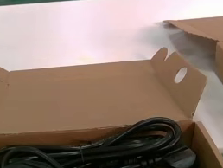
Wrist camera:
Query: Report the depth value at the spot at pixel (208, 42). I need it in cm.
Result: 65.0
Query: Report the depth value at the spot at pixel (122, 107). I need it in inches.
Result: 17.1
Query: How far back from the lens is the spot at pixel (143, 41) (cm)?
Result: 67.4
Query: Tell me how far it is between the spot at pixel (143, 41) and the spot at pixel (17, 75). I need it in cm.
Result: 25.8
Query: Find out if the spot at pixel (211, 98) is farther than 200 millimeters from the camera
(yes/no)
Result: yes
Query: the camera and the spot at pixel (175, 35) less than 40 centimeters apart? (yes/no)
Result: no
